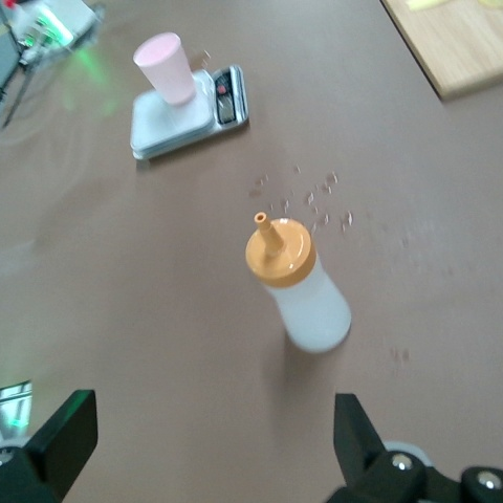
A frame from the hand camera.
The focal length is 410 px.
1. Looking at this frame, how far are the fingertips from the bottle at (281,256) in centimeters? Tell me briefly.
The straight-line distance between the gripper tips and the bottle at (281,256) is 15.6 cm.
